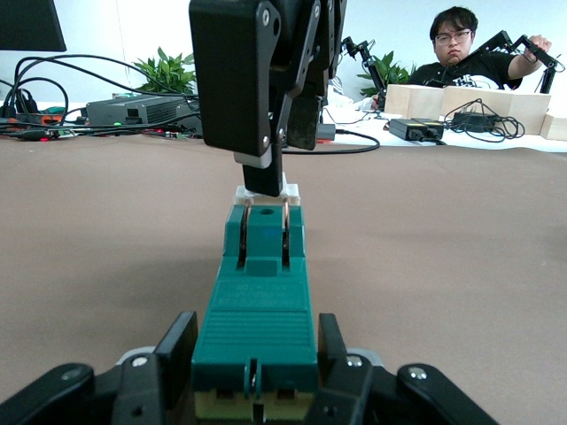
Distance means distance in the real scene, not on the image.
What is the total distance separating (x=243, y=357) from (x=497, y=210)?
0.31 metres

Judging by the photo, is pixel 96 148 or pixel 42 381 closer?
pixel 42 381

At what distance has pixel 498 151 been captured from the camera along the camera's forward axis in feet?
1.91

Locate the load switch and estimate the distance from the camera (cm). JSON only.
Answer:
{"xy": [256, 300], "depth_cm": 14.3}

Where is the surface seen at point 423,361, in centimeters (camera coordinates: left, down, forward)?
(-6.2, 6.6, 15.4)

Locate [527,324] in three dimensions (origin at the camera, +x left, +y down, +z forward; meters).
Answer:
(-0.127, 0.057, 0.179)

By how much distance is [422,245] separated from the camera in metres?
0.26

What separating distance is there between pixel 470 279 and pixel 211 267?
0.548 ft

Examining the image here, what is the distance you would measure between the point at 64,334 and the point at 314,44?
0.643 ft

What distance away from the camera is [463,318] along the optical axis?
183 millimetres

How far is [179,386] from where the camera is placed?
132 mm

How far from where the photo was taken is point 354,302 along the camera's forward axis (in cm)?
19.4

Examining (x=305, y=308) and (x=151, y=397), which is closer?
(x=151, y=397)

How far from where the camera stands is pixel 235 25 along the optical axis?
13.0 cm

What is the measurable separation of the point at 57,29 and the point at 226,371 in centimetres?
83.4

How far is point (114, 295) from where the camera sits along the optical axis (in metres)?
0.19

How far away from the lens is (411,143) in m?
0.66

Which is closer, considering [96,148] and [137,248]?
[137,248]
